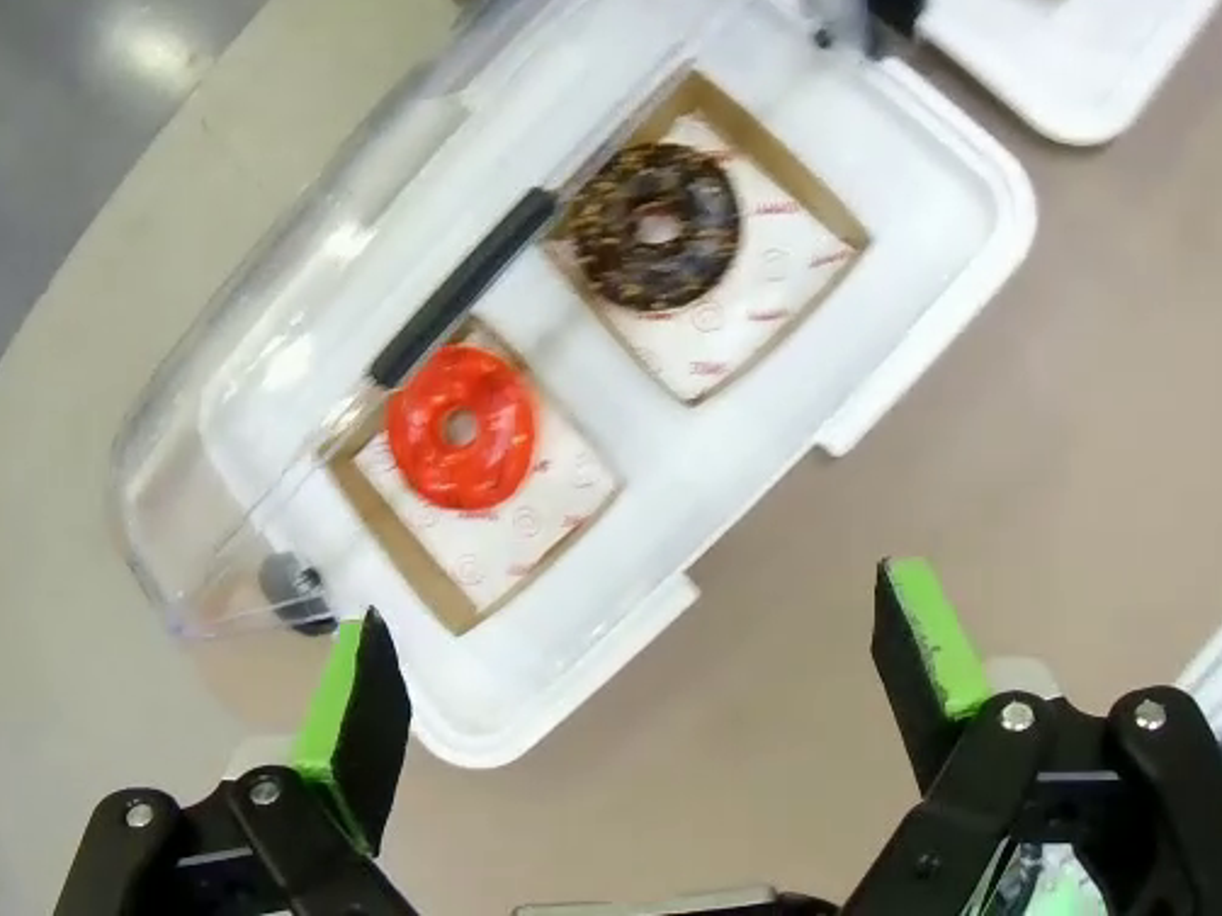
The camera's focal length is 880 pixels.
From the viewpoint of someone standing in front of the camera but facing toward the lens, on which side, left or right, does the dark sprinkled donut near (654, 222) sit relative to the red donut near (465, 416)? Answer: Left.
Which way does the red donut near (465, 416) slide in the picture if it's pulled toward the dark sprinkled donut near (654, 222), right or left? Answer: Right.
